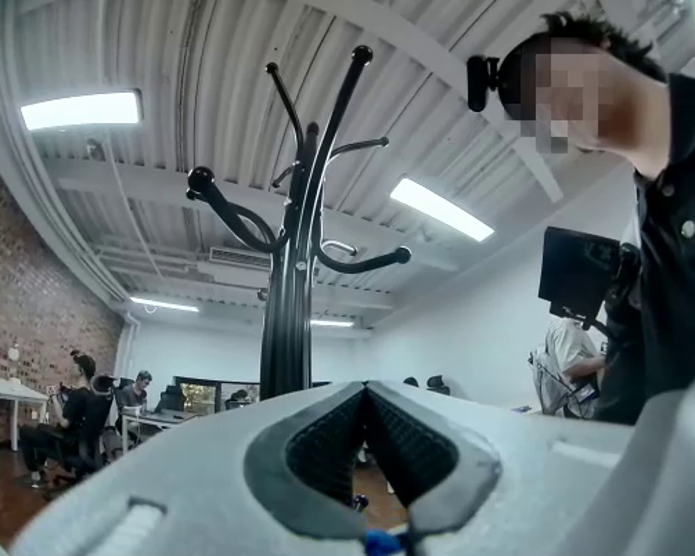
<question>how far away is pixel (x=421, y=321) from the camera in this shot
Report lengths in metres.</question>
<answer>Depth: 3.676m.</answer>
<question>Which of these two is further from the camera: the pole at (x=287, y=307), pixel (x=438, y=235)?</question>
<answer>Pixel (x=438, y=235) is the farther one.</answer>
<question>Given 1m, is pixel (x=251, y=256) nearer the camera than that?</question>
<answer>nope</answer>
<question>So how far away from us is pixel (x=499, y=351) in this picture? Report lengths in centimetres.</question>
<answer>It's 230.8cm away.</answer>
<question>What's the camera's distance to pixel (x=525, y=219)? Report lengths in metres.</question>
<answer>It's roughly 2.136m from the lens.</answer>
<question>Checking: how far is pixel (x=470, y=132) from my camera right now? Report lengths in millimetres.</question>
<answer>Estimated at 1489mm.</answer>
